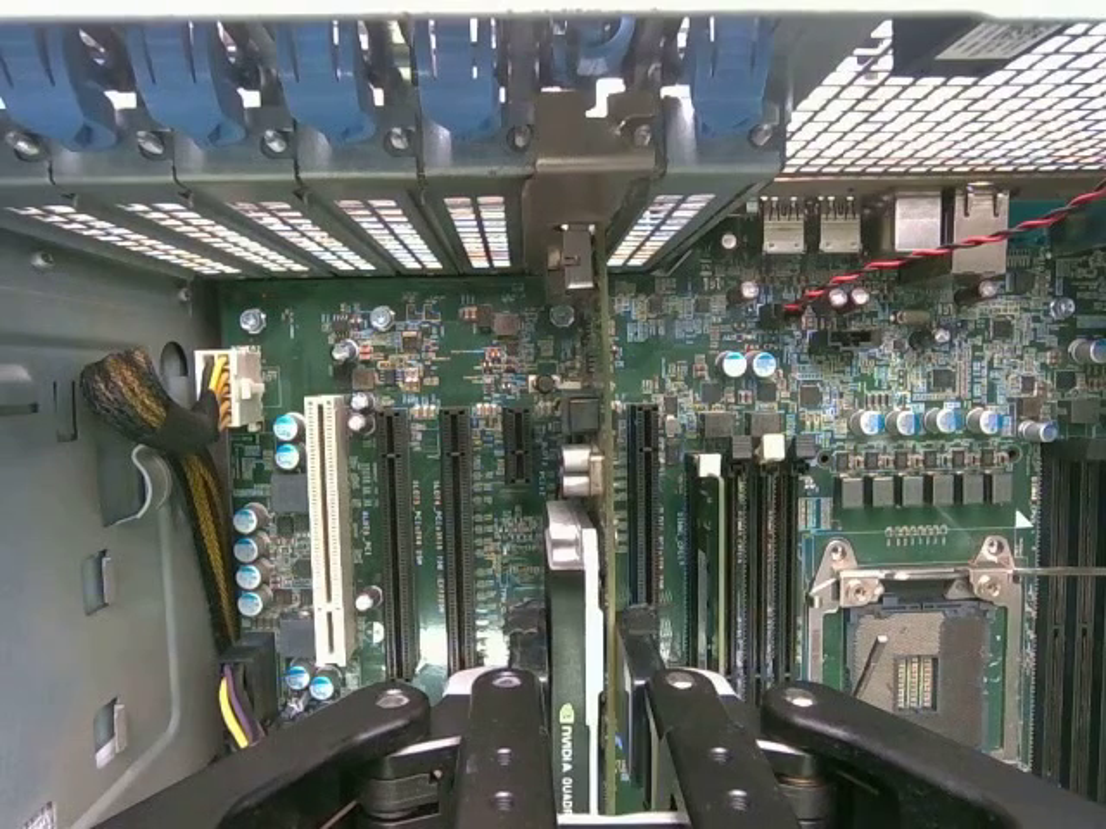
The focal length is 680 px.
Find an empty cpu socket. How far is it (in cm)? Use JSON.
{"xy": [918, 665], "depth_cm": 23.5}
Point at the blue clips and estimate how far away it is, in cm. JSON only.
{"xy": [327, 78], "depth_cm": 9.9}
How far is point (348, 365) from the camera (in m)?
0.222
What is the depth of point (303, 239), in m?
0.161
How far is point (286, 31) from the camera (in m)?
0.095
